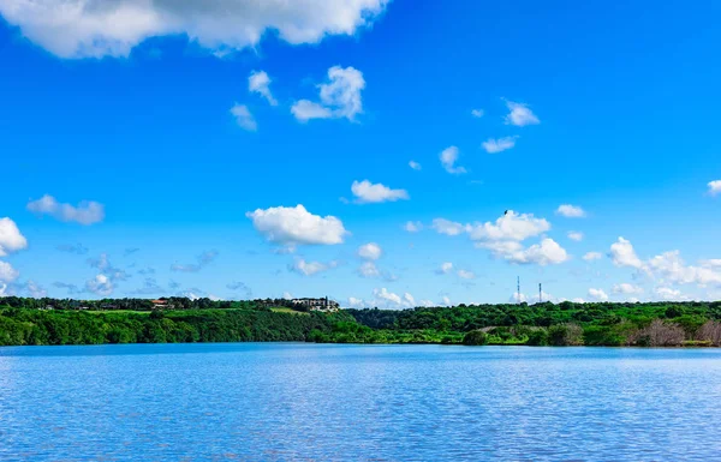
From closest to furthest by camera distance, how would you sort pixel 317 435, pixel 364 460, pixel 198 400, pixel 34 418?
pixel 364 460
pixel 317 435
pixel 34 418
pixel 198 400

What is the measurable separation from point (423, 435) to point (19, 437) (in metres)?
22.7

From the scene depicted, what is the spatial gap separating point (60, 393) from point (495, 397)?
4066 centimetres

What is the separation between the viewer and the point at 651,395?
203 ft

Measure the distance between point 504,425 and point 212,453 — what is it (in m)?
17.8

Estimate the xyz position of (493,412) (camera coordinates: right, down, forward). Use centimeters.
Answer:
(914, 1249, 5159)

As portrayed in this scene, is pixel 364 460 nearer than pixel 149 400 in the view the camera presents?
Yes

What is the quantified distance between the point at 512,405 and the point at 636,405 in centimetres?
899

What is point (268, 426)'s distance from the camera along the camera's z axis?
152 feet

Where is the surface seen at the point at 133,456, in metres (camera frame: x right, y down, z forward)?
(-11.04, 11.01, 36.53)

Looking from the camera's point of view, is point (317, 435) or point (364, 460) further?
point (317, 435)

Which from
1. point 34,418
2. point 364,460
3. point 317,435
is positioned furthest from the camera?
point 34,418

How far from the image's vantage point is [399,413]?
51688 mm

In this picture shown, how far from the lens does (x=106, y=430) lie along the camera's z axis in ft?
148

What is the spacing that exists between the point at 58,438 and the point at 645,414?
36418mm

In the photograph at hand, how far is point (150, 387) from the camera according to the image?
7706 centimetres

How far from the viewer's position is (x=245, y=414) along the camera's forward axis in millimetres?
52531

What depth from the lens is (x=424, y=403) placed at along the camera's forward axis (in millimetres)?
57312

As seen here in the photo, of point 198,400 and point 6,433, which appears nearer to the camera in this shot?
point 6,433

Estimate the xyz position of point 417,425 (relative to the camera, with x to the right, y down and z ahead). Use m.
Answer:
(3.45, 11.78, 45.34)

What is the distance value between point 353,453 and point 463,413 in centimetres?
1606

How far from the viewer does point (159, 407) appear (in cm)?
5738

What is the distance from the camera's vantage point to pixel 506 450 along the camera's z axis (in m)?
36.6
